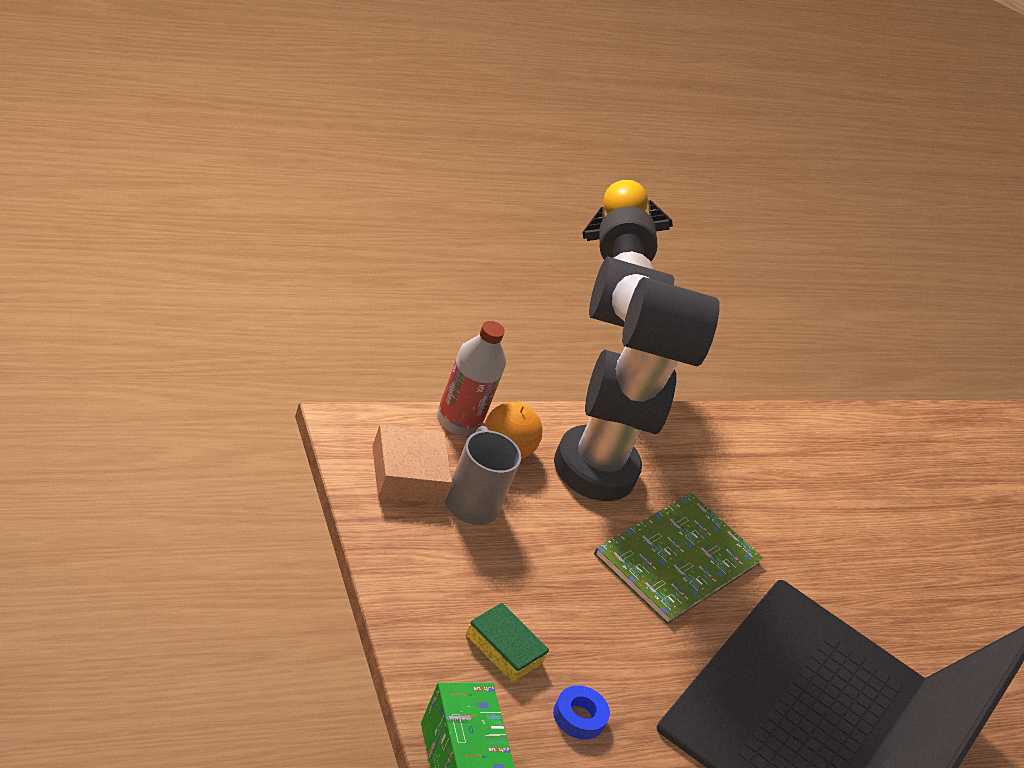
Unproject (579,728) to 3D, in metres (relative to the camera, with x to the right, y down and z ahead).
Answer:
(0.078, 0.400, 2.144)

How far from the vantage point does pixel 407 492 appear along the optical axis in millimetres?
2344

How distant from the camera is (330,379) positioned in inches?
132.87

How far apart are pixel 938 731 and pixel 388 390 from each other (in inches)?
59.00

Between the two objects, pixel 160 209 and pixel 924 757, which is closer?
pixel 924 757

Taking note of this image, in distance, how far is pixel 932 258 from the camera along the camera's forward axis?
425.9cm

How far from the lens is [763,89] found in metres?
4.597

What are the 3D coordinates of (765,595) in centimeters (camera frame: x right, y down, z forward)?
(33.0, 27.5, 240.4)

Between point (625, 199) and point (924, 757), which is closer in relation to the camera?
point (924, 757)

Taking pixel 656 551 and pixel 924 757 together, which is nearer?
pixel 924 757

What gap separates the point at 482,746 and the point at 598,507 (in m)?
0.517

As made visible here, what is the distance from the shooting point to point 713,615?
236.6cm

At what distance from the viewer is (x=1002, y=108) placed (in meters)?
4.889

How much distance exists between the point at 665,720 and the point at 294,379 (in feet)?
4.425

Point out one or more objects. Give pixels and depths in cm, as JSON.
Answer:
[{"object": "mug", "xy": [483, 477], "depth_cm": 230.4}, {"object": "book", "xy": [678, 557], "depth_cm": 240.6}]

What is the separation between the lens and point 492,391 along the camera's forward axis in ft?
7.985

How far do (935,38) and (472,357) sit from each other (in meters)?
3.077

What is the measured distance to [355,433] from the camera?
241.8 cm
